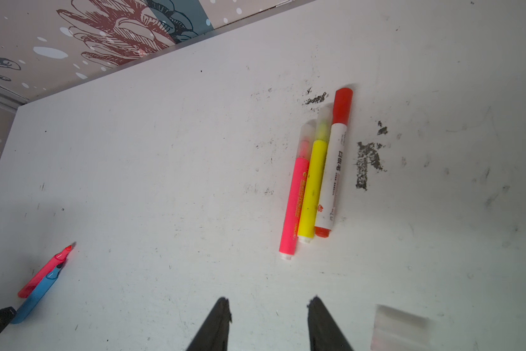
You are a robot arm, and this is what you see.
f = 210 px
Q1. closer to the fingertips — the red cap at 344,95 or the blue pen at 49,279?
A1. The red cap.

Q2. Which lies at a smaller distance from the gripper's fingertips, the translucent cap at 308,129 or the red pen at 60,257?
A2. The translucent cap.

